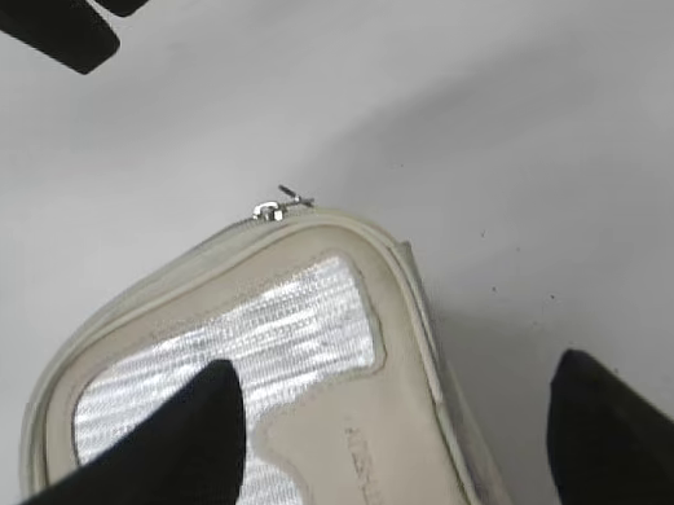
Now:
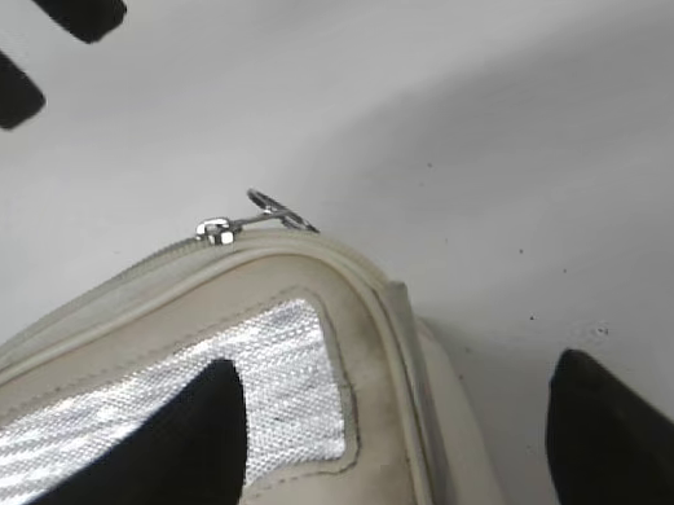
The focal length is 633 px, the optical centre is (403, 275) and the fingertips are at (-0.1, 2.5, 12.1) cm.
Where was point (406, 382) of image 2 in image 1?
[416, 307]
